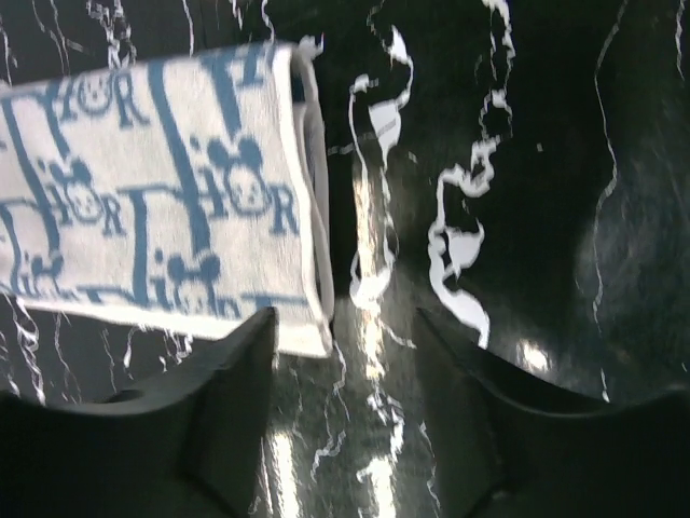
From the tips of the fingers, how far forward along the approach axis is the towel at (164, 188)?
approximately 0.097 m
From the wrist camera view, is the towel at (164, 188) on the gripper's left side?
yep
